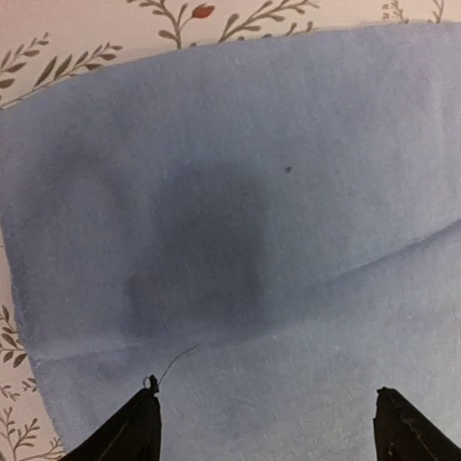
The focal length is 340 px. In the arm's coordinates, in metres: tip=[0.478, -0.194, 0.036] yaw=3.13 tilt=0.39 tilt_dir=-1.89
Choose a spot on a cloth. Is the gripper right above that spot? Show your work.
Cloth: pixel (353, 217)
Spot straight below the gripper: (258, 362)
Gap right in the image ~ 0.036 m
Gap up in the image ~ 0.056 m
Image right, in the arm's axes = (cos(yaw), sin(yaw)) = (cos(3.13), sin(3.13)) = (-1.000, 0.012)
Image up, in the arm's axes = (-sin(yaw), cos(yaw)) = (-0.012, -1.000)
Move = gap right * image right + gap up * image up = 0.036 * (-1.000, 0.012) + 0.056 * (-0.012, -1.000) = (-0.037, -0.056) m
Target = tip + move = (0.478, -0.194) + (-0.037, -0.056) = (0.441, -0.250) m
Distance to move = sqrt((-0.037)**2 + (-0.056)**2) = 0.067 m
Lined up (within 0.02 m)? 0.067 >= 0.02, so no
